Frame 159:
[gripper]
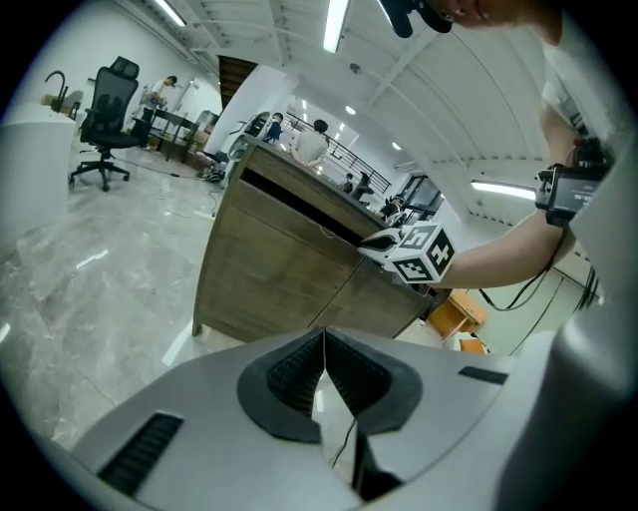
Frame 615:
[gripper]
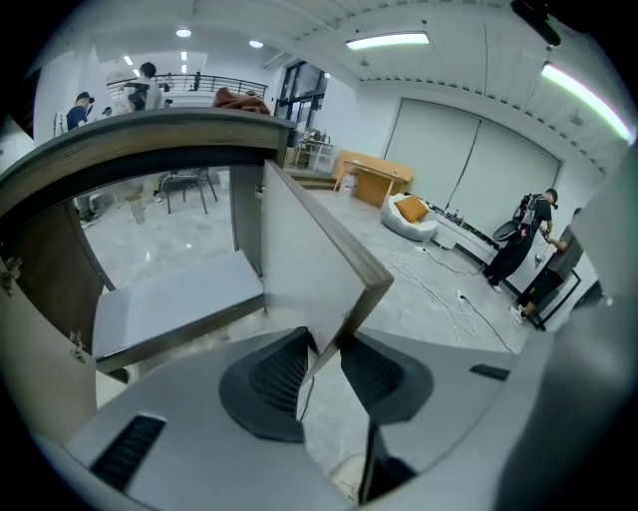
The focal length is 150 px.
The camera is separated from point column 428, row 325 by 0.83 metres.
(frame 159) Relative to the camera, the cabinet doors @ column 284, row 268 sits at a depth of 0.39 metres.
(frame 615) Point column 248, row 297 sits 0.51 metres from the camera.
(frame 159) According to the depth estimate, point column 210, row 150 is 2.45 metres from the camera.
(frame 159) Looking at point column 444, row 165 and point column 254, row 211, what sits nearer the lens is point column 254, row 211.
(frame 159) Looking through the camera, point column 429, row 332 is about 2.13 metres away.
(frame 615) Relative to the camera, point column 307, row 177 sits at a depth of 3.07 metres.
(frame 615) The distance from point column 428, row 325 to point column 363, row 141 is 3.96 metres.
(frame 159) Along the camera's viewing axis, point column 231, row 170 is 2.19 metres out.
